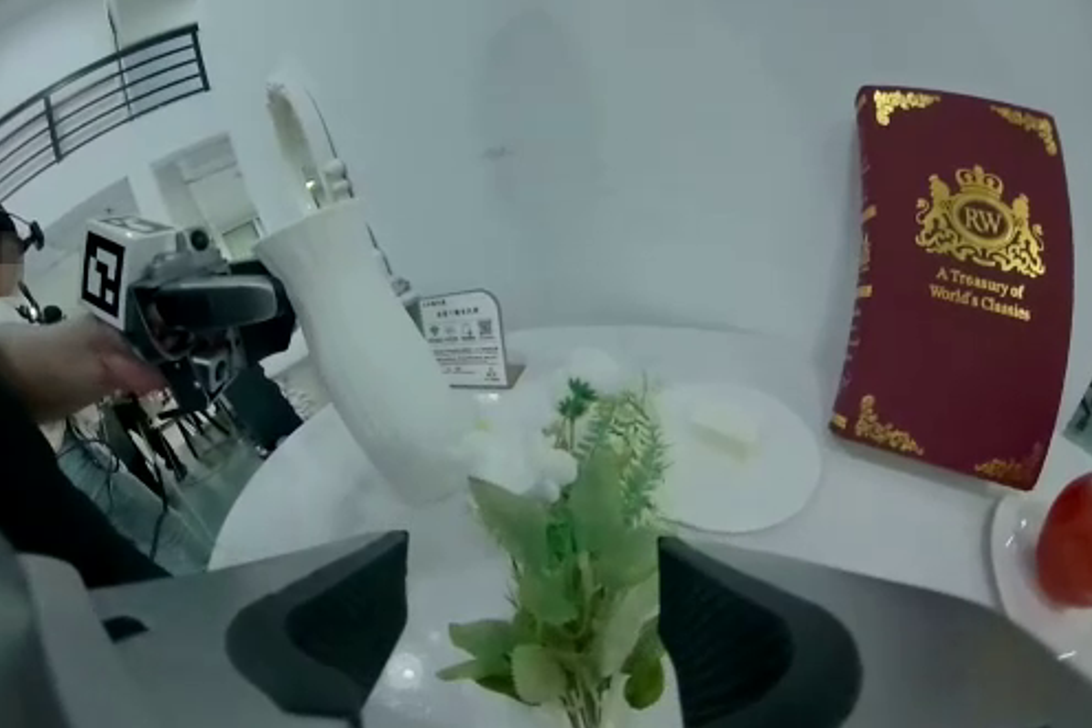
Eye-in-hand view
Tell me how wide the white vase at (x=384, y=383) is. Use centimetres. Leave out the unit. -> 7.7
